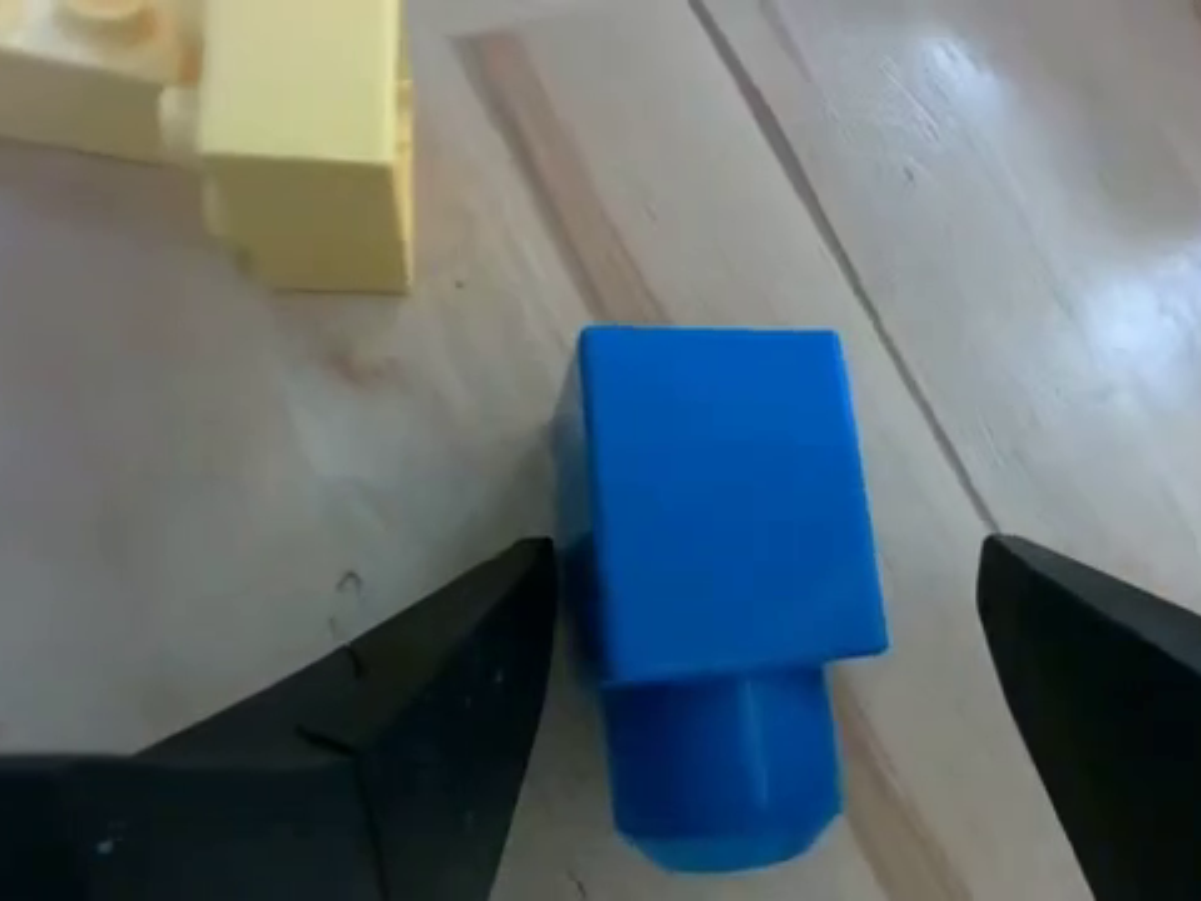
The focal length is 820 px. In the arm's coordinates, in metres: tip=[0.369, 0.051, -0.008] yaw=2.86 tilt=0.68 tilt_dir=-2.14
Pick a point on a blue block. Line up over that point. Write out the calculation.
Blue block: pixel (719, 589)
Spot straight below the gripper: (789, 584)
Error right in the picture ≈ -0.016 m
Error up in the picture ≈ -0.003 m
Picture right, in the arm's axes = (cos(yaw), sin(yaw)) = (cos(2.86), sin(2.86)) = (-0.961, 0.278)
Picture up, in the arm's axes = (-sin(yaw), cos(yaw)) = (-0.278, -0.961)
Move = error right × picture right + error up × picture up = -0.016 × (-0.961, 0.278) + (-0.003) × (-0.278, -0.961) = (0.016, -0.002) m
New position = tip + move = (0.369, 0.051) + (0.016, -0.002) = (0.385, 0.049) m
Distance to move = √(0.016² + (-0.002)²) = 0.016 m
Already lined up (within 0.02 m)? 0.016 < 0.02, so yes
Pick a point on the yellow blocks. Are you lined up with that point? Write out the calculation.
Yellow blocks: pixel (288, 101)
Spot straight below the gripper: (789, 584)
Error right in the picture ≈ -0.060 m
Error up in the picture ≈ 0.043 m
Picture right, in the arm's axes = (cos(yaw), sin(yaw)) = (cos(2.86), sin(2.86)) = (-0.961, 0.278)
Picture up, in the arm's axes = (-sin(yaw), cos(yaw)) = (-0.278, -0.961)
Move = error right × picture right + error up × picture up = -0.060 × (-0.961, 0.278) + 0.043 × (-0.278, -0.961) = (0.046, -0.058) m
New position = tip + move = (0.369, 0.051) + (0.046, -0.058) = (0.415, -0.007) m
Distance to move = √(0.046² + (-0.058)²) = 0.074 m
Lined up (within 0.02 m)? 0.074 ≥ 0.02, so no
